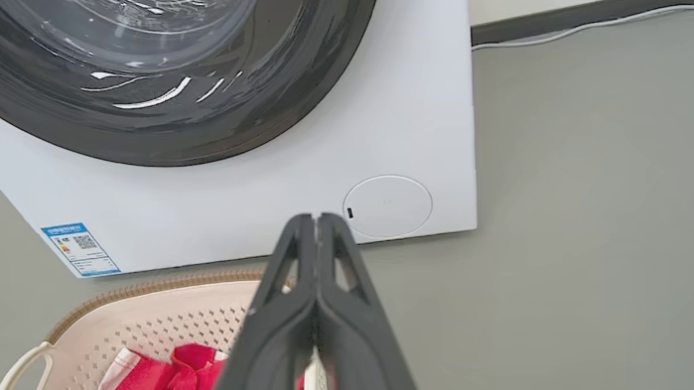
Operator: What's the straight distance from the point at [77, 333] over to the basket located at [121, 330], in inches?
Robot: Estimated: 1.9 inches.
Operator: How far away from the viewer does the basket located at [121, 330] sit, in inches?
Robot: The basket located at [121, 330] sits about 22.9 inches away.
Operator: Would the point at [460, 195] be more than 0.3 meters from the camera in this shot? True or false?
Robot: True
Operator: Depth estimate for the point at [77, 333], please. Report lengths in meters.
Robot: Roughly 0.553 meters from the viewpoint.
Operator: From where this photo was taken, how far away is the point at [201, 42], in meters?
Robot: Roughly 0.535 meters.
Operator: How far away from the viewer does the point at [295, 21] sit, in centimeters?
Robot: 49.3 centimeters, roughly.
